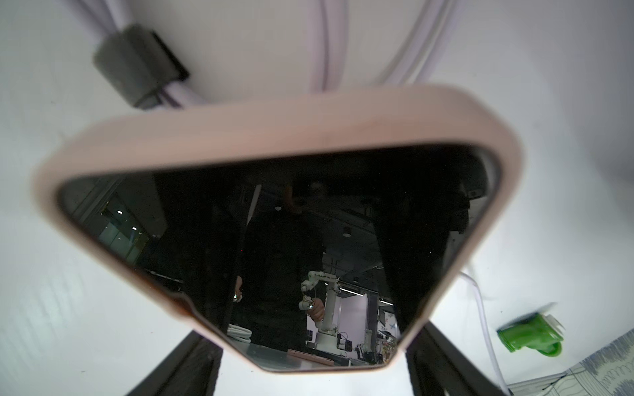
Tell me if the spot at pixel column 347, row 322 is nearer to the camera than 0.3 metres. Format: JSON
=> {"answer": true}
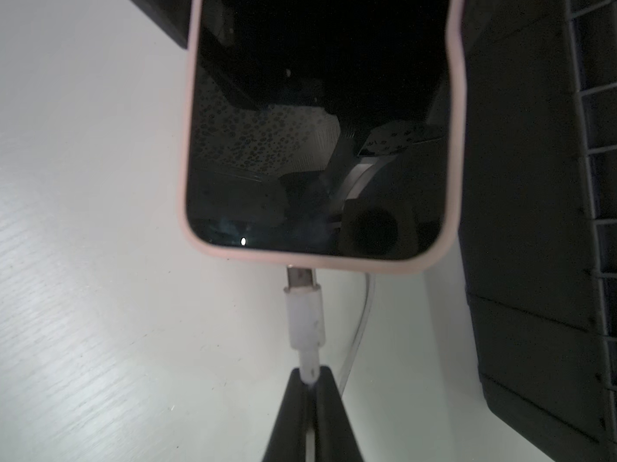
Tell me if the spot at pixel column 138, row 270 is nearer to the camera than 0.2 metres. Format: JSON
=> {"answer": true}
